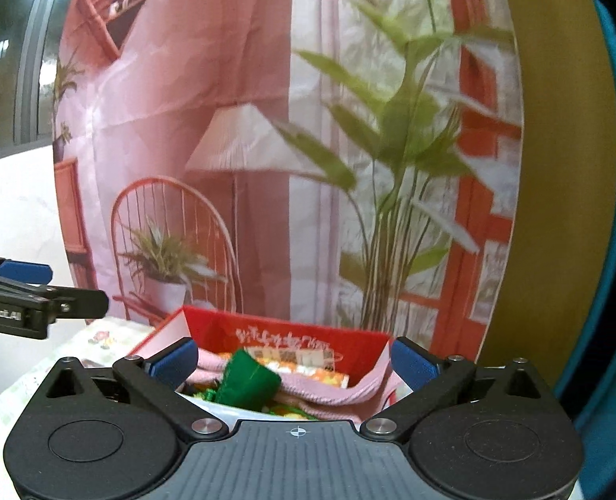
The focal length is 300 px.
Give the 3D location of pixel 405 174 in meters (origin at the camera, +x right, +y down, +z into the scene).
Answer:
(0.154, -0.120, 0.440)

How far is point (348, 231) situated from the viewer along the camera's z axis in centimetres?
50.1

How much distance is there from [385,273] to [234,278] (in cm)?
30.2

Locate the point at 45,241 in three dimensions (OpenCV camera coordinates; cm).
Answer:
(-99.3, -5.4, 79.6)

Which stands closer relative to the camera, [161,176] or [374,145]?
[374,145]

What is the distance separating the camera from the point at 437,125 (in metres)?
0.400

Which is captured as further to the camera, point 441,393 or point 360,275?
point 360,275

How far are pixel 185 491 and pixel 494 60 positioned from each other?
1.823 ft

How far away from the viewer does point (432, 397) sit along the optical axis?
65mm

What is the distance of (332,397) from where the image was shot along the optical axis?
0.912 ft

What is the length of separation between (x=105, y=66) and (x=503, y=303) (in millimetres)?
1065

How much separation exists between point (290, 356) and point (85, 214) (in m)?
0.752

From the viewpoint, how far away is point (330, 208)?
0.498 metres

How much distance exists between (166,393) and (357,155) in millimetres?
451

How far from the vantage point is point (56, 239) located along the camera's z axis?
0.830 metres

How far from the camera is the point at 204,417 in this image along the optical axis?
0.057 meters

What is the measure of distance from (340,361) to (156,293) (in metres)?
0.534

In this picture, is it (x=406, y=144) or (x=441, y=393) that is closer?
(x=441, y=393)

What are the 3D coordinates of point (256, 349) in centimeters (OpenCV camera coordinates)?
(-7.2, 14.0, 40.0)

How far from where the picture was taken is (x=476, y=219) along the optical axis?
1.394 feet

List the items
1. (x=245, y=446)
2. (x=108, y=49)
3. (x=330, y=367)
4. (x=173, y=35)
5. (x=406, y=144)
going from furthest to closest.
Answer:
(x=108, y=49)
(x=173, y=35)
(x=406, y=144)
(x=330, y=367)
(x=245, y=446)

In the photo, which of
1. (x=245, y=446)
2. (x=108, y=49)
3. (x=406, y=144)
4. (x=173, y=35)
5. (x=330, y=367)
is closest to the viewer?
(x=245, y=446)

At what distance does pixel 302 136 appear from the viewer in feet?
1.542
